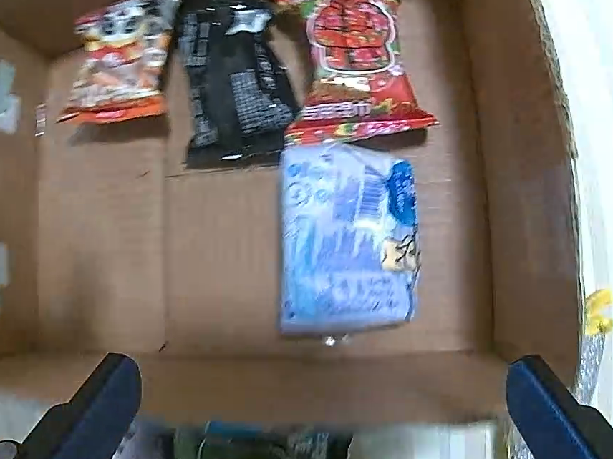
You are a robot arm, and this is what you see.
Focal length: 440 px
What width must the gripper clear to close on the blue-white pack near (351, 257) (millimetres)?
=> Just about 70 millimetres.
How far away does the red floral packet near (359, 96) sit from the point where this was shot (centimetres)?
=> 23.5 centimetres from the camera.
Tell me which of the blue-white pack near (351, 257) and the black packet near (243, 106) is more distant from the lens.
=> Looks like the black packet.
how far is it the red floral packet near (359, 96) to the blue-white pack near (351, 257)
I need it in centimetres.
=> Estimated: 8.9 centimetres.
